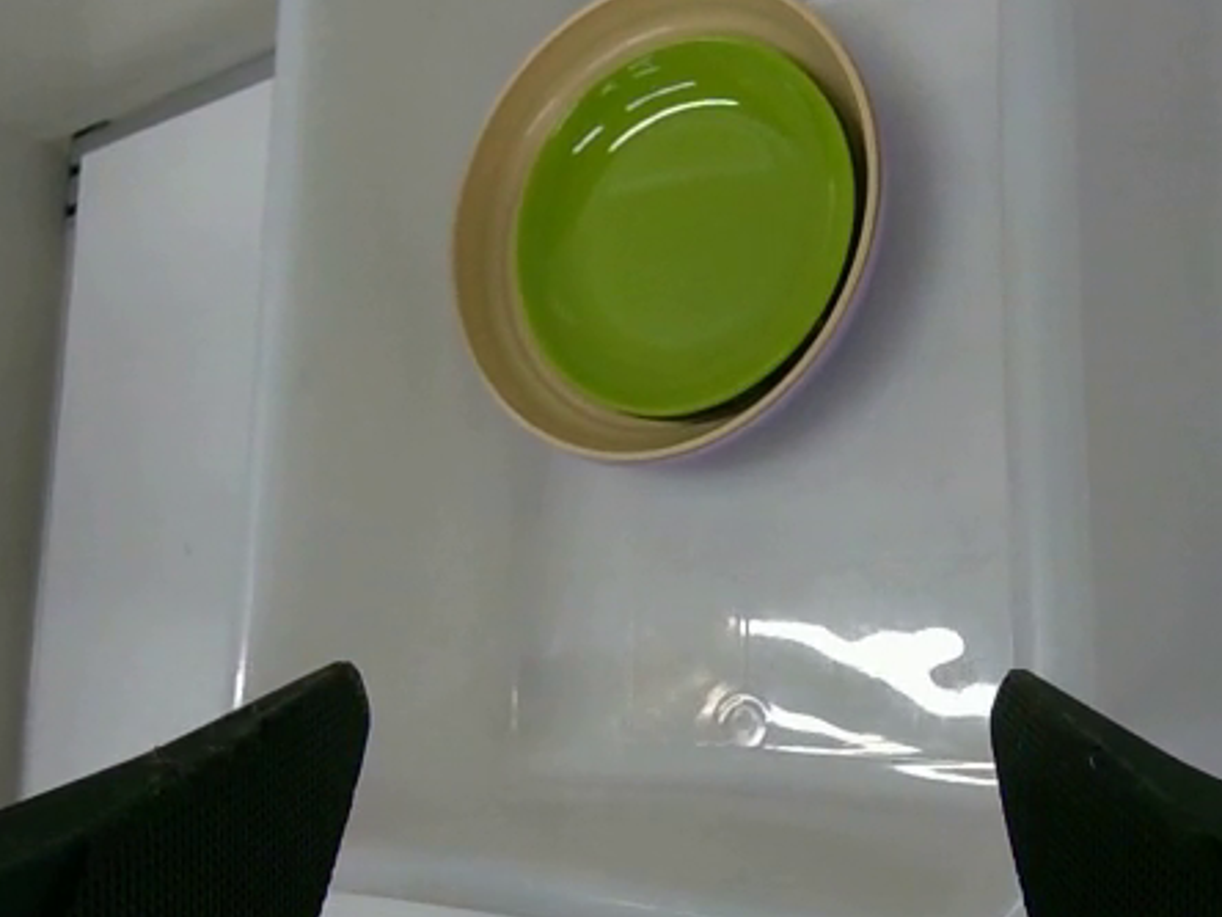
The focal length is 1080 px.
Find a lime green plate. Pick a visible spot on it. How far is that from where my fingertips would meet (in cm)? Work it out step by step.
Where the fingertips would meet: at (675, 689), depth ≈ 14.9 cm
Lime green plate: at (683, 227), depth ≈ 43.5 cm
Ahead = object depth - fingertip depth = 43.5 - 14.9 = 28.6 cm
Right of the fingertips ≈ -0.8 cm
Down from the fingertips ≈ -14.9 cm
Straight-line distance = sqrt(ahead^2 + right^2 + down^2) = sqrt(28.6^2 + (-0.8)^2 + (-14.9)^2) = 32.3 cm
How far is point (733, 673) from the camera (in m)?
0.43
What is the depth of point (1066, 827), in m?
0.12
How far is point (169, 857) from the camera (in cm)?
9.6
